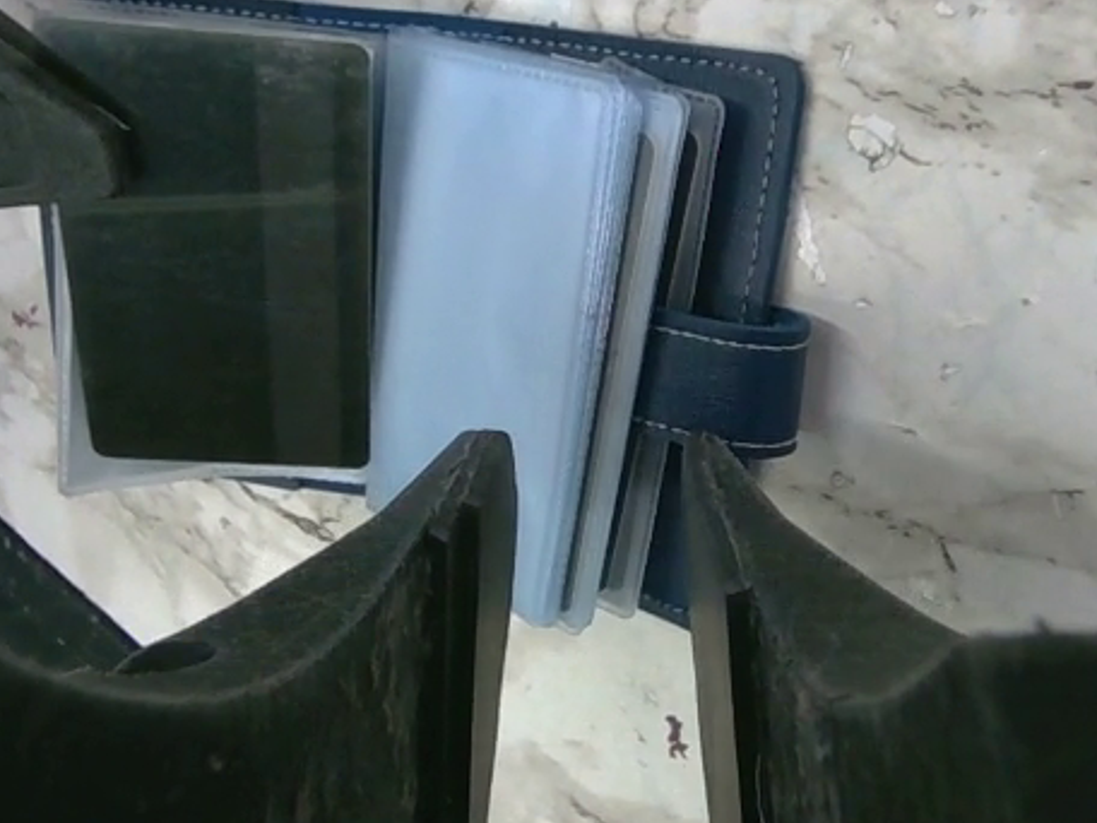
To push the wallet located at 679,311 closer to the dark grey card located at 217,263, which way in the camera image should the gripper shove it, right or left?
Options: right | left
left
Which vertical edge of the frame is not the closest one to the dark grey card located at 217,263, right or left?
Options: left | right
right
